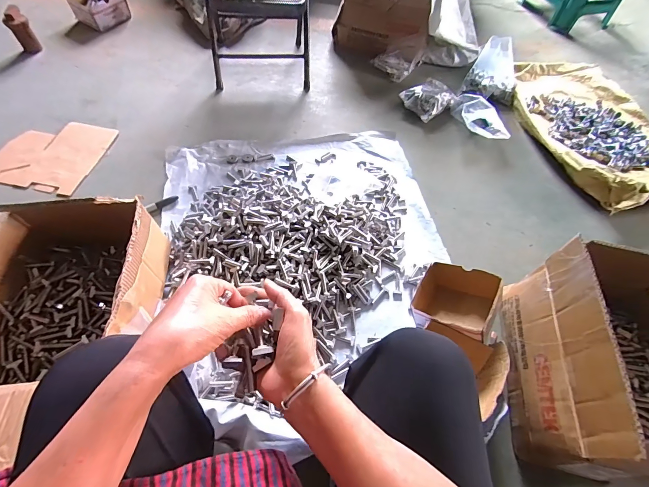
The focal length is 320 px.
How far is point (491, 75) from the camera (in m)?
1.012
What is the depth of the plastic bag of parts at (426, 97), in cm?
109.5
